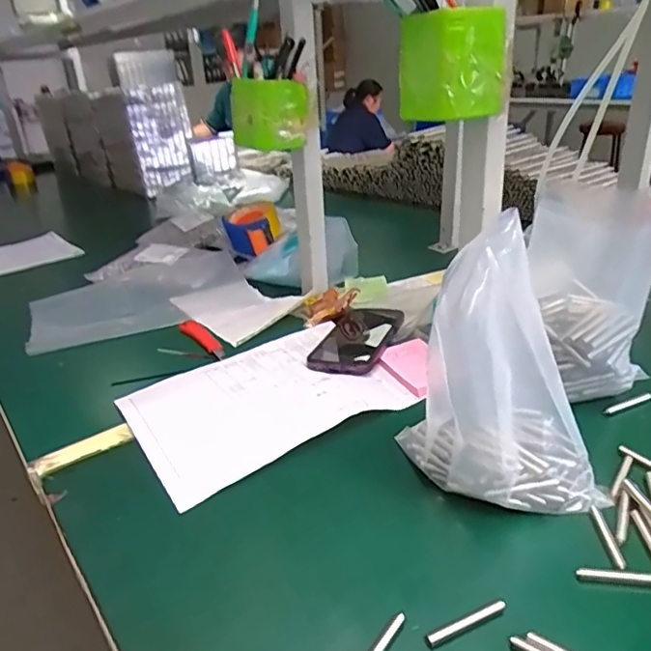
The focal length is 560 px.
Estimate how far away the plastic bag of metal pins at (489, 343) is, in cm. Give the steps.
Edges: (504, 210), (598, 508)
Real size: about 24.7 cm
Size in the image = sqrt((598 - 504)^2 + (508 - 210)^2) = 312 px
Distance from the camera = focal length * real size / size in the image = 560 * 24.7 / 312 = 44.3 cm
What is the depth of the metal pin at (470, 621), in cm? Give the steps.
Edges: (426, 643), (505, 604)
Real size: about 5.6 cm
Size in the image = sqrt((505 - 426)^2 + (643 - 604)^2) = 88 px
Distance from the camera = focal length * real size / size in the image = 560 * 5.6 / 88 = 35.6 cm
